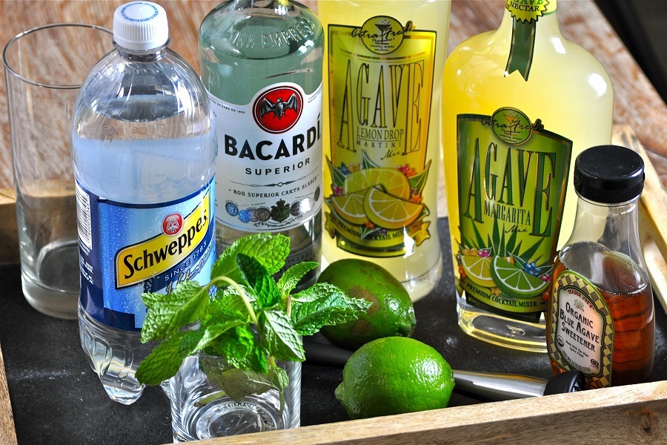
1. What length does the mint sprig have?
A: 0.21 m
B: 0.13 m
B: 0.13 m
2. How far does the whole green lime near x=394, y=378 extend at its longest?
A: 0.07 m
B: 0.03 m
A: 0.07 m
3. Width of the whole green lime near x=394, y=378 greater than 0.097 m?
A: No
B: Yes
A: No
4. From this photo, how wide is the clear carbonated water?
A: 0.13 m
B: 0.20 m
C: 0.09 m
C: 0.09 m
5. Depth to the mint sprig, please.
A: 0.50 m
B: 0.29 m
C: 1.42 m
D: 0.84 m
D: 0.84 m
